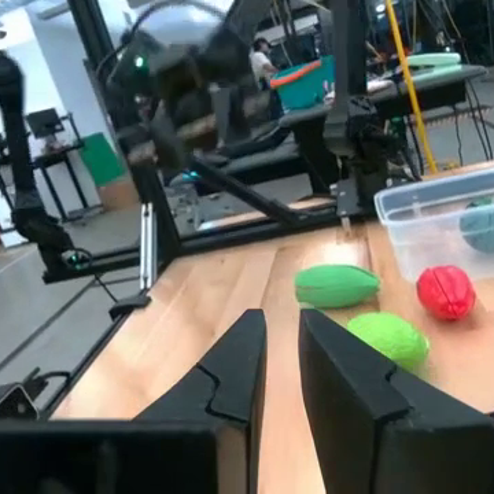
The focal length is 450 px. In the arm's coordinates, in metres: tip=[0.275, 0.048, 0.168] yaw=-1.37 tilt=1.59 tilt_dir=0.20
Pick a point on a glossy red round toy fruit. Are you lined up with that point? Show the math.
Glossy red round toy fruit: at (445, 288)
Where the gripper would land if it went straight down: below the picture
Offset right in the picture ≈ 0.131 m
Offset up in the picture ≈ 0.264 m
Picture right, in the arm's axes = (cos(yaw), sin(yaw)) = (cos(-1.37), sin(-1.37)) = (0.199, -0.980)
Picture up, in the arm's axes = (-sin(yaw), cos(yaw)) = (0.980, 0.199)
Move = offset right · picture right + offset up · picture up = 0.131 · (0.199, -0.980) + 0.264 · (0.980, 0.199) = (0.285, -0.076) m
Target = tip + move = (0.275, 0.048) + (0.285, -0.076) = (0.560, -0.028) m
Length of the move = √(0.285² + (-0.076)²) = 0.295 m
Lined up (within 0.02 m)? 0.295 ≥ 0.02, so no
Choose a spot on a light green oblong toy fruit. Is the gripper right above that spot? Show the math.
Light green oblong toy fruit: at (380, 328)
Where the gripper would land if it went straight down: below the picture
Offset right in the picture ≈ 0.061 m
Offset up in the picture ≈ 0.216 m
Picture right, in the arm's axes = (cos(yaw), sin(yaw)) = (cos(-1.37), sin(-1.37)) = (0.199, -0.980)
Picture up, in the arm's axes = (-sin(yaw), cos(yaw)) = (0.980, 0.199)
Move = offset right · picture right + offset up · picture up = 0.061 · (0.199, -0.980) + 0.216 · (0.980, 0.199) = (0.224, -0.017) m
Target = tip + move = (0.275, 0.048) + (0.224, -0.017) = (0.499, 0.031) m
Length of the move = √(0.224² + (-0.017)²) = 0.225 m
Lined up (within 0.02 m)? 0.225 ≥ 0.02, so no
